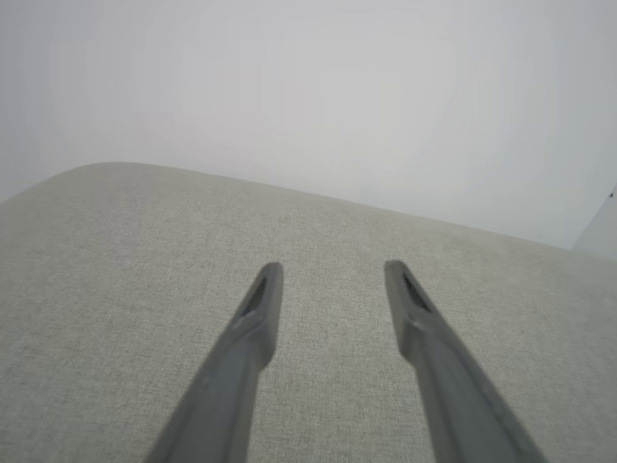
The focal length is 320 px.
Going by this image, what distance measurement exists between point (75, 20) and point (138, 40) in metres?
0.111

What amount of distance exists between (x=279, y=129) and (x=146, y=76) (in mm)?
260

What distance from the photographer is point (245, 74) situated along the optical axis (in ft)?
1.915

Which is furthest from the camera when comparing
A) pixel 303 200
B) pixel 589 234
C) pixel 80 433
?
pixel 589 234

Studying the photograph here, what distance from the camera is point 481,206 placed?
69.8 cm

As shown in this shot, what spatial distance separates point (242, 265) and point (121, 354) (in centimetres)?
12.2

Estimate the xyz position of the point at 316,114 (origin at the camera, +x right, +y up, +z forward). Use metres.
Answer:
(0.016, 0.232, 0.613)

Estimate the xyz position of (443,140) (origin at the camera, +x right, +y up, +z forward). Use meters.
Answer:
(0.280, 0.190, 0.627)

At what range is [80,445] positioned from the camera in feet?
0.598

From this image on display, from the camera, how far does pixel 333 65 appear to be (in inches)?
22.32

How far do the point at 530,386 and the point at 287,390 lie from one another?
201 millimetres

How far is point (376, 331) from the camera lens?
270mm

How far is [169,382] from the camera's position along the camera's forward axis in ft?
0.710

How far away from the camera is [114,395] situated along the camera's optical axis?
0.206 metres

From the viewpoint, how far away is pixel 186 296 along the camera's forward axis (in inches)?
10.94

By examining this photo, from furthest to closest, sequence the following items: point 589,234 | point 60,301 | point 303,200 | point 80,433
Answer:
point 589,234 → point 303,200 → point 60,301 → point 80,433

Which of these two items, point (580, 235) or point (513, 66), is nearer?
point (513, 66)

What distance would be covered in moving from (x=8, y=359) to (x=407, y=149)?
637mm

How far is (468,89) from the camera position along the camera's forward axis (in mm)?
573

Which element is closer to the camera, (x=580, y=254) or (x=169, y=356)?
(x=169, y=356)

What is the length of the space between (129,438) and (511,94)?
73.9 centimetres

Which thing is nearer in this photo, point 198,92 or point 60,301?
point 60,301

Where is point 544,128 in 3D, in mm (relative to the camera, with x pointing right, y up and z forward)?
(488, 215, 601)
